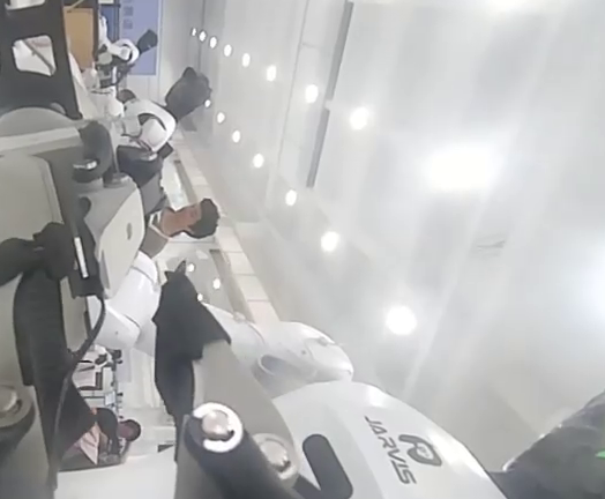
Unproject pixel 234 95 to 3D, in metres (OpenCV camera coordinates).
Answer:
(-1.039, -2.122, 7.488)

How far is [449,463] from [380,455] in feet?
0.208

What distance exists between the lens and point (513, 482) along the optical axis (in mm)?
592

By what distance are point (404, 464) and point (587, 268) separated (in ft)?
13.890

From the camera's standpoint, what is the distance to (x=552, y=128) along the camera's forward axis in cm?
464.1

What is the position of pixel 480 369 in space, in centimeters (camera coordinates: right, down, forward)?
(132.0, 101.6, 487.6)

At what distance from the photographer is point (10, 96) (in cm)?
21.7

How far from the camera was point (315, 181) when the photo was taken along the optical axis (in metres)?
6.777

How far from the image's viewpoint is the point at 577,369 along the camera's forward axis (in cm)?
432.4

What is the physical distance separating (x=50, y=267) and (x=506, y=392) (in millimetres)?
4941

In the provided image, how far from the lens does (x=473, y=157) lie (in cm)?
512.0

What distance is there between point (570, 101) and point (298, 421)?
455.6 centimetres

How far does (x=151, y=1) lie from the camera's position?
231.11 inches

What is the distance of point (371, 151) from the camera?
6.080 m

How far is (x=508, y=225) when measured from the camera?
4.821m

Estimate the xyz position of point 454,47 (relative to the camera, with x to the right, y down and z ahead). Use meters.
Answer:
(1.139, -1.705, 5.374)

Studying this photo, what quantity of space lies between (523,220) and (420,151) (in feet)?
3.983
